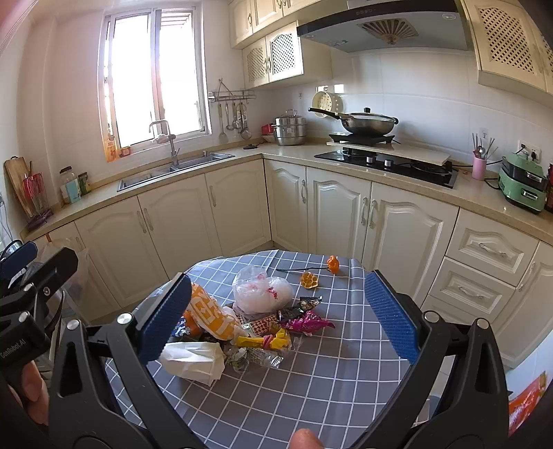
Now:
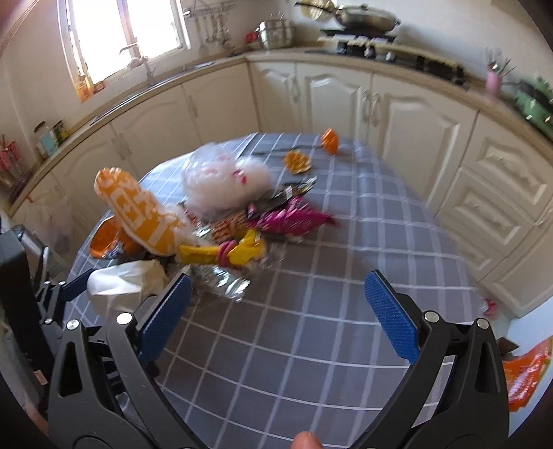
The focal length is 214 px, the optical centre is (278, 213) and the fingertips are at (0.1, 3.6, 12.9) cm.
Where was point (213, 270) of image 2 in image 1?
[261, 351]
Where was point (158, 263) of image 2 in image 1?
[219, 344]
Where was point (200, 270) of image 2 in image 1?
[252, 350]
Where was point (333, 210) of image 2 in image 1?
[332, 316]
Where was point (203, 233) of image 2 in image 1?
[248, 327]
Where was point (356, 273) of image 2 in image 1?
[344, 354]
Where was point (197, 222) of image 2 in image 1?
[241, 318]
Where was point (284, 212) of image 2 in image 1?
[302, 320]
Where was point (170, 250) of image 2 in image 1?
[229, 337]
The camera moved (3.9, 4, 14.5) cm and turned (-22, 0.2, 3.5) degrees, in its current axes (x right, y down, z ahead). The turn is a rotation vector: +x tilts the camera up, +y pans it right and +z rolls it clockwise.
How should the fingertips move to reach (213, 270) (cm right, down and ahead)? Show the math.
In image 1: (261, 351)
Lens distortion: large, but it mostly cancels out here
Corrected for the turn = (261, 351) rotated by (22, -0.2, -3.5) degrees = (268, 255)
Disparity in x = 268 − 213 = 55 px
Pixels from centre = 268 − 278 = -10 px
Depth = (focal length × move right − pixels from centre × move ahead) ÷ disparity = (214 × 3.9 − (-10) × 14.5) ÷ 55 = (834.6 − (-145)) ÷ 55 = 979.6 ÷ 55 = 17.8 cm
Right of the camera ≈ -5.7 cm
Down from the camera ≈ 5.1 cm
From the fingertips = (right, down, depth) − fingertips = (-5.7, 5.1, 17.8) − (0.1, 3.6, 12.9) = (-5.8, 1.5, 4.9) cm
Is that point where the fingertips would close? no
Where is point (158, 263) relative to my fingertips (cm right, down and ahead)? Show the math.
In image 1: (219, 344)
Lens distortion: too large to triangulate
Depth by eye ≈ 18.7 cm
Right of the camera ≈ -12.0 cm
Down from the camera ≈ 5.1 cm
From the fingertips = (right, down, depth) − fingertips = (-12.0, 5.1, 18.7) − (0.1, 3.6, 12.9) = (-12.1, 1.5, 5.8) cm
Is that point where the fingertips would close? no
